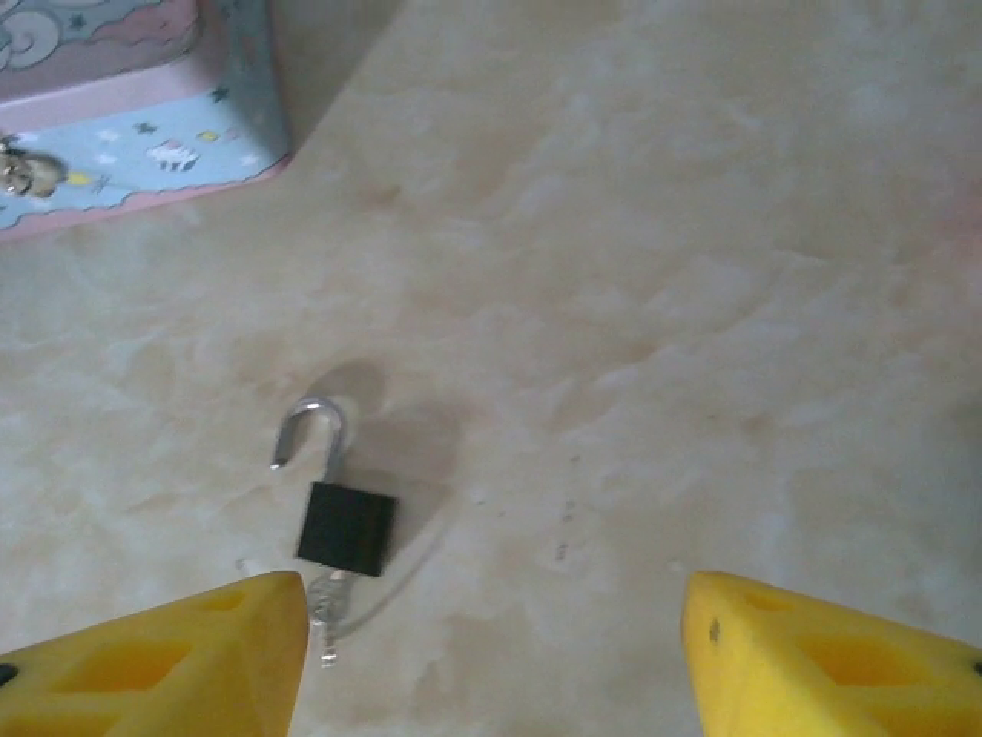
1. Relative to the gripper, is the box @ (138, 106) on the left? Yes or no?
Yes.
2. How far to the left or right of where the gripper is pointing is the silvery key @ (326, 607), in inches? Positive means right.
-2.4
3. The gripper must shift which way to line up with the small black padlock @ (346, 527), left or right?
left
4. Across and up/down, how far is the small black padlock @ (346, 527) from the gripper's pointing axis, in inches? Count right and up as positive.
(-2.0, -2.7)
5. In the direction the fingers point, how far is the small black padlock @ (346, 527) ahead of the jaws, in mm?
99
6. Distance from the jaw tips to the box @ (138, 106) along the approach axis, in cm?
14.3
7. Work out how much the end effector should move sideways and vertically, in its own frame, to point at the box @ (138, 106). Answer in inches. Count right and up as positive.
(-4.5, 2.6)
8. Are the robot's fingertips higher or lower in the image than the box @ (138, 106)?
Lower.
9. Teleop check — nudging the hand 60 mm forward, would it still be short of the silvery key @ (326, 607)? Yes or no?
Yes.
